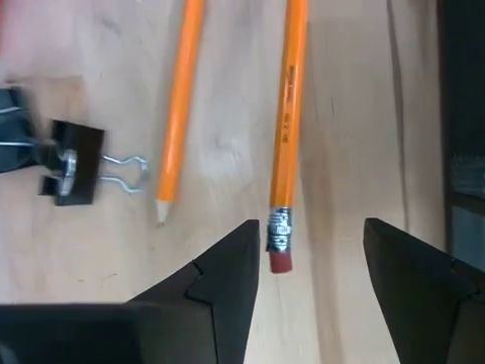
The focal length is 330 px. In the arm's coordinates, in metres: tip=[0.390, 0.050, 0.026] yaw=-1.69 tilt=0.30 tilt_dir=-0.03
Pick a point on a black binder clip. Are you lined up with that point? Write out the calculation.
Black binder clip: at (74, 161)
Where the gripper would land: (313, 218)
Offset right in the picture: about -0.096 m
Offset up in the picture: about 0.025 m
Picture right, in the arm's axes = (cos(yaw), sin(yaw)) = (cos(-1.69), sin(-1.69)) = (-0.119, -0.993)
Picture up, in the arm's axes = (-sin(yaw), cos(yaw)) = (0.993, -0.119)
Move = offset right * picture right + offset up * picture up = -0.096 * (-0.119, -0.993) + 0.025 * (0.993, -0.119) = (0.036, 0.092) m
Target = tip + move = (0.390, 0.050) + (0.036, 0.092) = (0.426, 0.142) m
Length of the move = sqrt(0.036^2 + 0.092^2) = 0.099 m
Lined up (within 0.02 m)? 0.099 >= 0.02, so no
